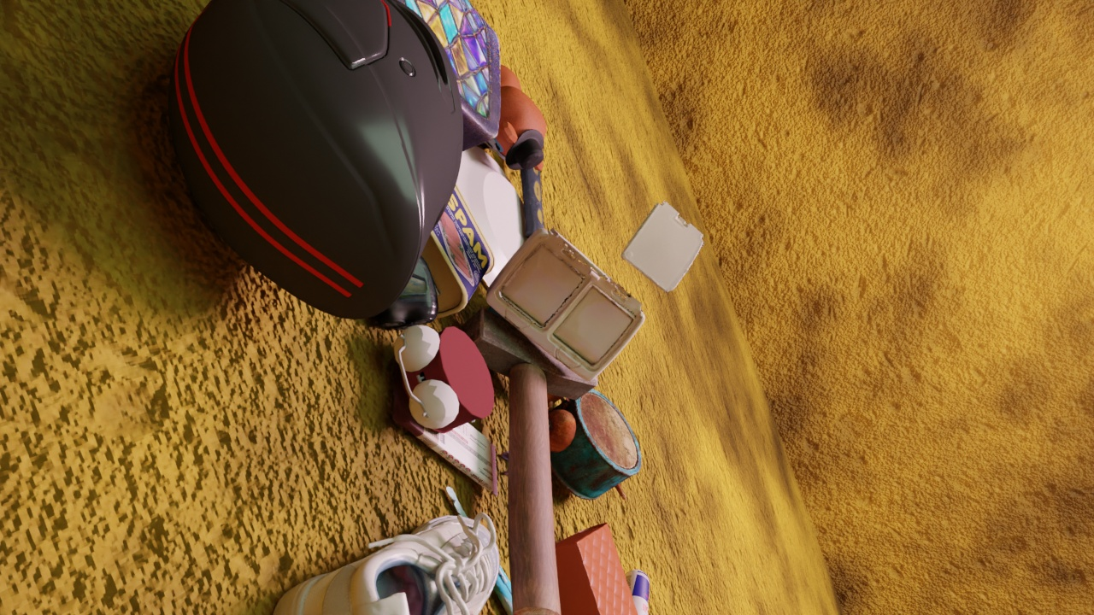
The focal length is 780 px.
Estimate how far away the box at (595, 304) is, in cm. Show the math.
Edge pixels: (665, 202), (540, 349)
Actual size ~ 18.3 cm
Size in pixels = sqrt((665 - 540)**2 + (349 - 202)**2) = 193 px
Depth = focal length * actual size / size in pixels = 780 * 18.3 / 193 = 74.0 cm
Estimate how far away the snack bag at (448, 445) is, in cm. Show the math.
Edge pixels: (393, 394), (498, 473)
Actual size ~ 11.7 cm
Size in pixels = sqrt((498 - 393)**2 + (473 - 394)**2) = 131 px
Depth = focal length * actual size / size in pixels = 780 * 11.7 / 131 = 69.7 cm
